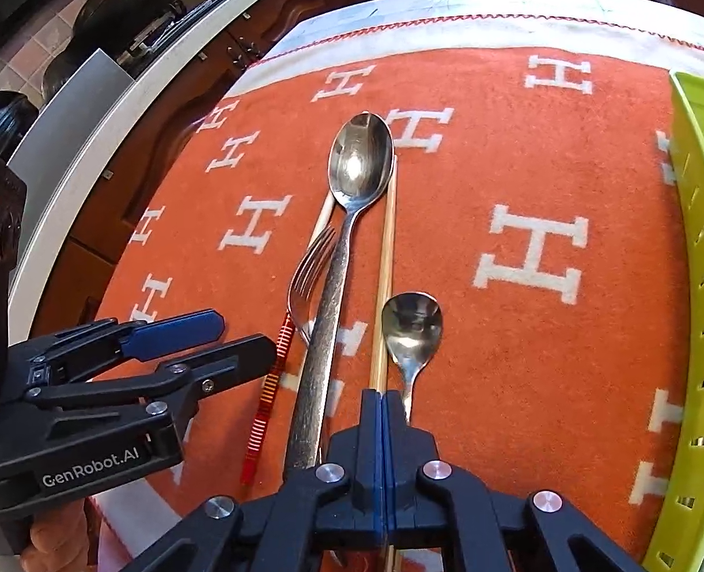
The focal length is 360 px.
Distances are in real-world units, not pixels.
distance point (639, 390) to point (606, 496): 0.043 m
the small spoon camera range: 0.145 m
